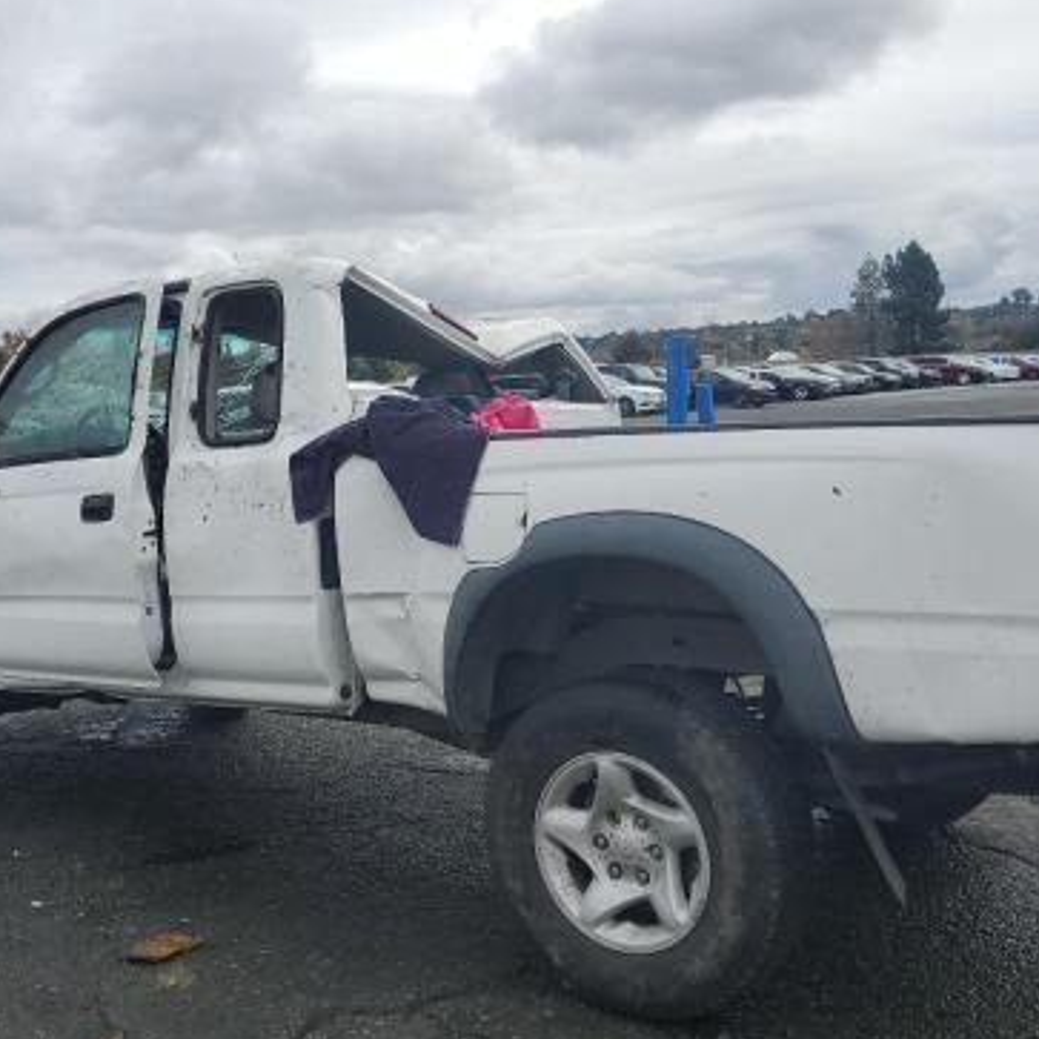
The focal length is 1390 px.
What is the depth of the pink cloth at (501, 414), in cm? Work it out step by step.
Edge pixels: (470, 416), (538, 414)
True size ≈ 22.6 cm
Size in the image = √((538 - 470)² + (416 - 414)²) = 68 px
Depth = focal length × true size / size in the image = 1390 × 22.6 / 68 = 462.0 cm
